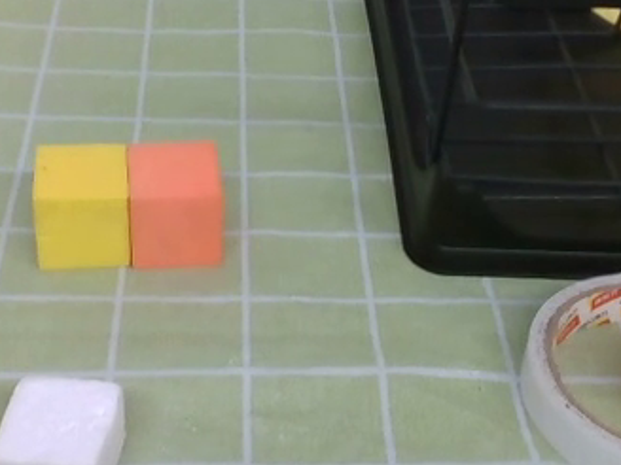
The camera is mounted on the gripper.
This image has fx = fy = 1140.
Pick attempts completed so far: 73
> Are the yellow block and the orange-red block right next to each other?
Yes, side by side
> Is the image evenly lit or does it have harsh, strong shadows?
Fairly evenly lit
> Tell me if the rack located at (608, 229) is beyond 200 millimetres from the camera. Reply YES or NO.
YES.
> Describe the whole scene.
A green surface with a grid of pale lines holds a yellow block and an orange-red block side by side, with a white block at the lower left. A black tray-like or rack-like object fills the upper right, and part of a roll of tape shows at the lower right edge.
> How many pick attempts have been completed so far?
73 pick attempts have been completed so far.
